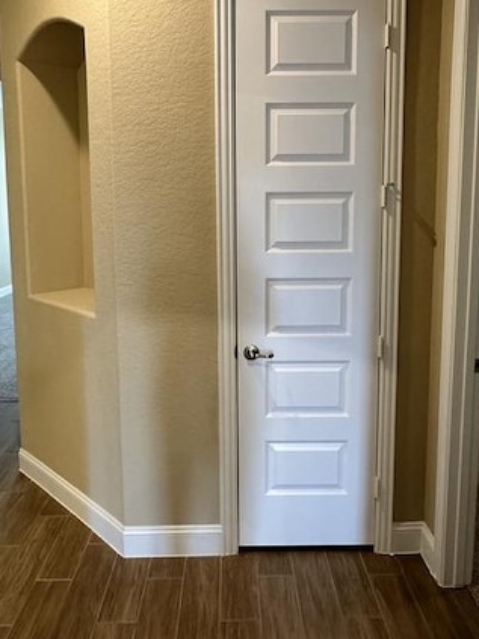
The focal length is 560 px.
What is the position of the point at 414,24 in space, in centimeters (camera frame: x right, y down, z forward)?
(64, -108, 194)

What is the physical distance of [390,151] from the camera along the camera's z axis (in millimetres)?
2022

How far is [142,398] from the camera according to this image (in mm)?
2248

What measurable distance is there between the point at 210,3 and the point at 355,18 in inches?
20.6

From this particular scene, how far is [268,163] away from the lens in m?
2.03

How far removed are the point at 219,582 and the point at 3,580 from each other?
0.85 m

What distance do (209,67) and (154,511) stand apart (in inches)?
68.7

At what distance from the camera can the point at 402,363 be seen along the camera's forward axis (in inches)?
88.4

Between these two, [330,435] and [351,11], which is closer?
[351,11]

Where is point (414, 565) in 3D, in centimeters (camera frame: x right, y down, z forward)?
(69, 96, 237)

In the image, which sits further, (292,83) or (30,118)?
(30,118)

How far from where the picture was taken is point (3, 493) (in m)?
2.98

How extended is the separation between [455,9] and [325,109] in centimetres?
55

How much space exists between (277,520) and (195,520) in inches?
13.0

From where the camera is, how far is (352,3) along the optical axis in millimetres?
1899

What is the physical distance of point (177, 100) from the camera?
1.99m

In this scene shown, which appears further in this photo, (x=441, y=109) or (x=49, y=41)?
(x=49, y=41)

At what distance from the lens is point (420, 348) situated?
2.24 metres

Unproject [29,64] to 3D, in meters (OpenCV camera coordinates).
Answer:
(-1.00, -1.22, 2.55)

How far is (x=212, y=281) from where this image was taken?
7.04ft

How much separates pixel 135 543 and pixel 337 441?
3.01ft
